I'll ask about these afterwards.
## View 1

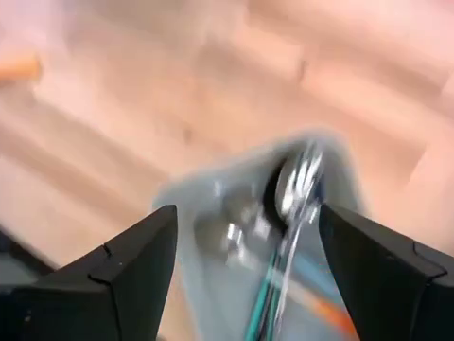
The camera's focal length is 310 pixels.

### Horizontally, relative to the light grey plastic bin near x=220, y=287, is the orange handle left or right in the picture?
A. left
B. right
A. left

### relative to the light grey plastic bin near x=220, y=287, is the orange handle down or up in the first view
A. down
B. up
B. up

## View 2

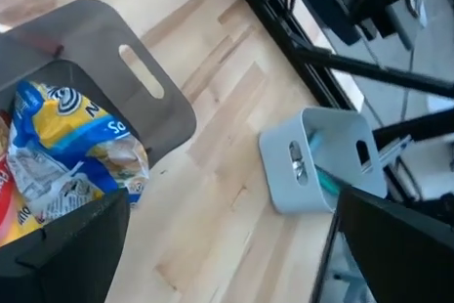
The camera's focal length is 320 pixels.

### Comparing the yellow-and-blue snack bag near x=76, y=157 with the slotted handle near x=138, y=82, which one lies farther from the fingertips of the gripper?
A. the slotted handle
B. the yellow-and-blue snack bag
A. the slotted handle

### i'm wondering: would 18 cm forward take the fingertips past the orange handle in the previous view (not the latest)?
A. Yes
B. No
B. No

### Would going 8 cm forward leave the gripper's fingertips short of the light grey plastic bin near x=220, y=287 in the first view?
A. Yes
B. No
A. Yes

